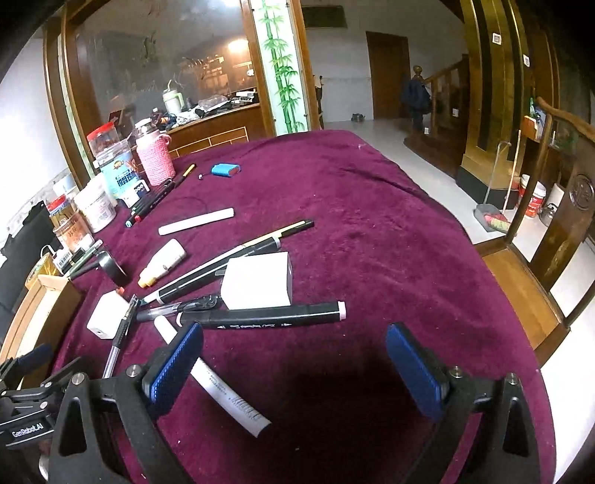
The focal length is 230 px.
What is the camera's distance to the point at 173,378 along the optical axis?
0.073 metres

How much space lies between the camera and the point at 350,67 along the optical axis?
309.3 centimetres

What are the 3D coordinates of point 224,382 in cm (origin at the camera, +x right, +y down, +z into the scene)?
(-5.0, 9.1, 14.3)

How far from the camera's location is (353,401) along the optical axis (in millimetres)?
126

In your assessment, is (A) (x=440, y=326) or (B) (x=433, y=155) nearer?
(A) (x=440, y=326)

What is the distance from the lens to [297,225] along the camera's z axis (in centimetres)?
26.6

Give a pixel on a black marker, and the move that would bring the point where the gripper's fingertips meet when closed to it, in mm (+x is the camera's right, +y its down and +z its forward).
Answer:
(260, 319), offset (-27, 13, 45)

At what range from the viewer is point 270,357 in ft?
0.528

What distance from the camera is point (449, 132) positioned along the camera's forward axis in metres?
2.137

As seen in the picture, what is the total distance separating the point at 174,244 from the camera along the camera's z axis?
0.806 ft

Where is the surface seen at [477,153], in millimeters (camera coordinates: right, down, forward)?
(1556, -875, 1319)

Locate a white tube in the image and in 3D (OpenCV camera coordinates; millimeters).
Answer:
(212, 376), at (-59, 86, 142)

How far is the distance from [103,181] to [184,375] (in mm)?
607

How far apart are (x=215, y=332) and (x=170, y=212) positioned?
292mm

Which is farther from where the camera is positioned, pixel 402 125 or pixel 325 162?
pixel 402 125

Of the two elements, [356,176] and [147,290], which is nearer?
[147,290]

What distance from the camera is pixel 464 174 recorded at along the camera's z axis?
1.545 m

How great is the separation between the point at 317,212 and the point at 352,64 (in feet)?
15.077

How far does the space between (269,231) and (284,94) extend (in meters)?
1.219
